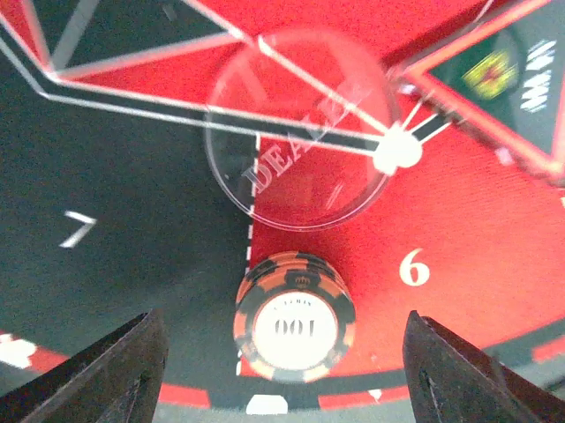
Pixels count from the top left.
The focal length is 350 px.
Q: The spot at (184, 49) and the spot at (252, 383): which one is nearer to the camera?
A: The spot at (184, 49).
Q: Which is closer to the camera if you compare the spot at (409, 204) and the spot at (132, 381)?
A: The spot at (132, 381).
Q: Camera distance of the spot at (92, 312)? I need it in millimeters.
A: 123 mm.
Q: How far apart, point to point, are the spot at (184, 49) and the spot at (252, 383)? I need it in millimeters.
A: 120 mm.
Q: I need to know: is the spot at (410, 36) over 53 mm from the camera? Return a boolean.
A: True
Q: Please report the distance between the lens and the spot at (335, 302). I need it in millimeters.
A: 111 mm.
